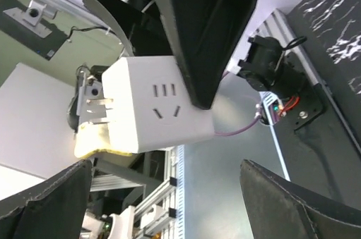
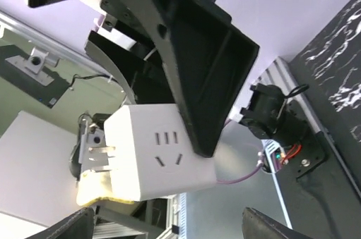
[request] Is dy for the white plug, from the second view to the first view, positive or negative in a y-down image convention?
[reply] negative
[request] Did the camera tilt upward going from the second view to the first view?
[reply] no
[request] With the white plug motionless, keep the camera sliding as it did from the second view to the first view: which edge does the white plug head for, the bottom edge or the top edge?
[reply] the top edge
